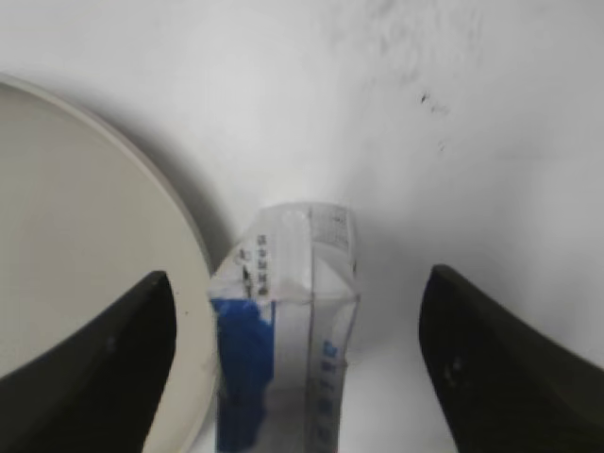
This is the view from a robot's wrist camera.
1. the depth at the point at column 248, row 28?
183 mm, roughly.
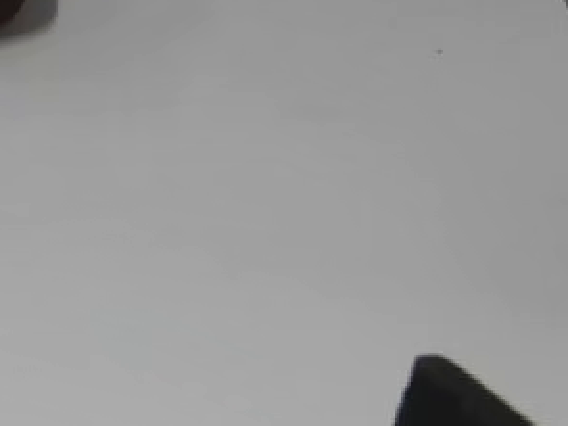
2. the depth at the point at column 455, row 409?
106 mm, roughly.
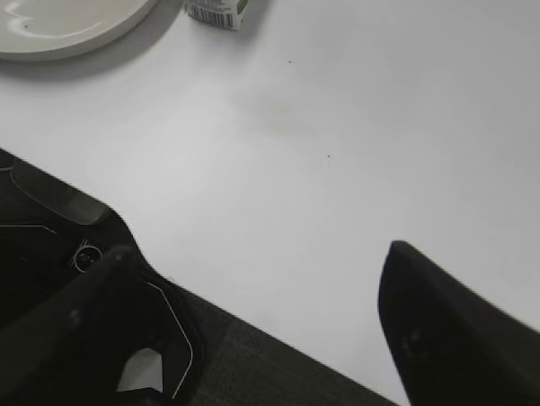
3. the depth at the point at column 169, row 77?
315 mm, roughly.
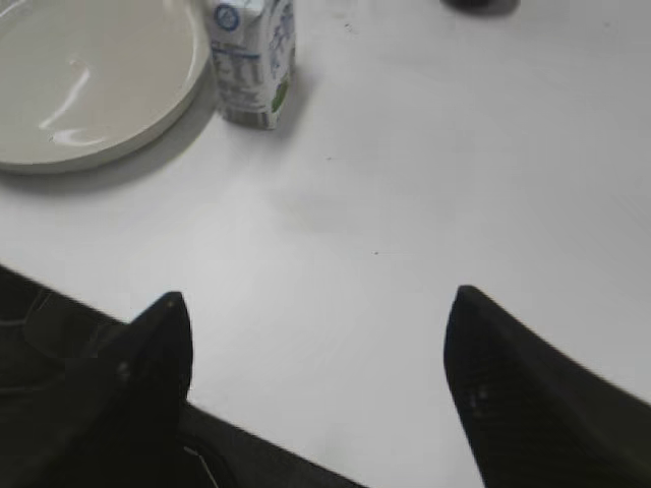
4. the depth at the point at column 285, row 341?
293 mm, roughly.
